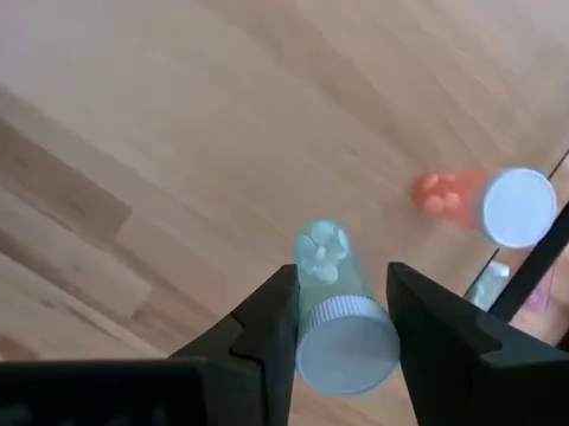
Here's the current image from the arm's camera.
Q: Were the photo printed and hung upside down on a wall, which of the white cap at [349, 344] or the pink bottle at [499, 202] would be seen nearer the floor?
A) the pink bottle
B) the white cap
A: A) the pink bottle
Q: Looking from the camera, should the label 'the pink bottle at [499, 202] is on the right of the white cap at [349, 344]' be rejected?
A) yes
B) no
A: B) no
Q: Cropping away the half of the image with the pink bottle at [499, 202], which half would be kept, left or right?
A) right
B) left
A: B) left
